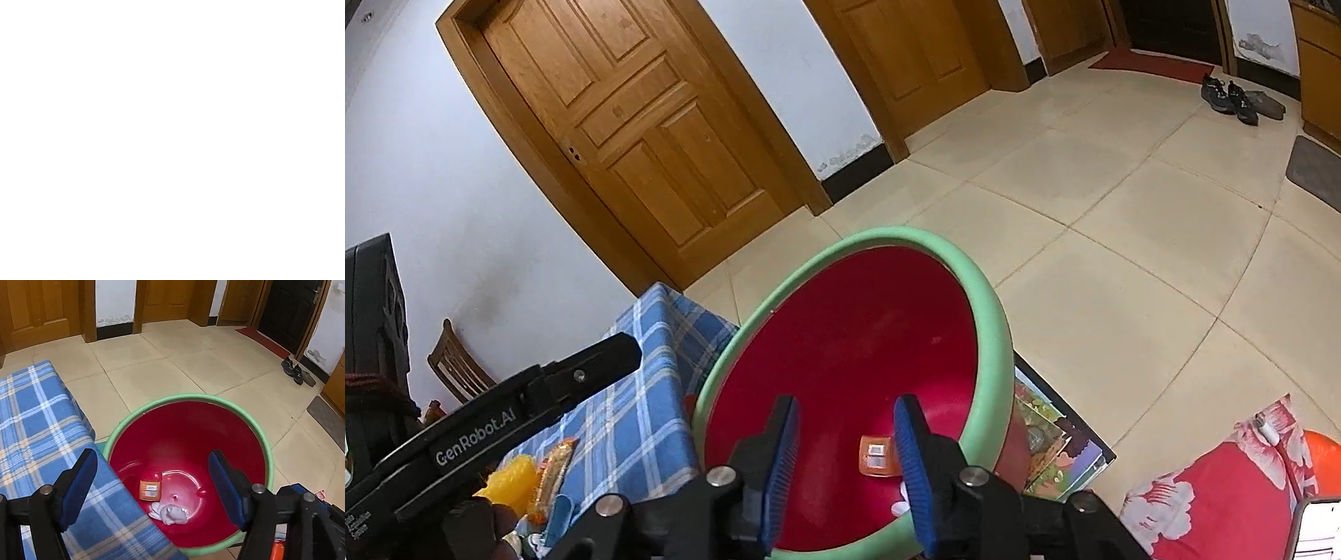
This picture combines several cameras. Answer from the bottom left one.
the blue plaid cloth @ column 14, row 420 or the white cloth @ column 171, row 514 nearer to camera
The blue plaid cloth.
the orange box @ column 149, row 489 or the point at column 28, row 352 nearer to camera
The orange box @ column 149, row 489.
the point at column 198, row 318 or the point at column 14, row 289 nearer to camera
The point at column 14, row 289.
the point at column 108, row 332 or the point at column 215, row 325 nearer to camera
The point at column 108, row 332.
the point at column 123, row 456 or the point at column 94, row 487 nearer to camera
The point at column 94, row 487.
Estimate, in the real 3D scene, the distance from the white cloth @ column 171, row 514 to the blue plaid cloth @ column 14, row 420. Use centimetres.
Around 35.6cm.
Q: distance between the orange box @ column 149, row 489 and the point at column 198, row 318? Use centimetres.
Around 213.9cm.
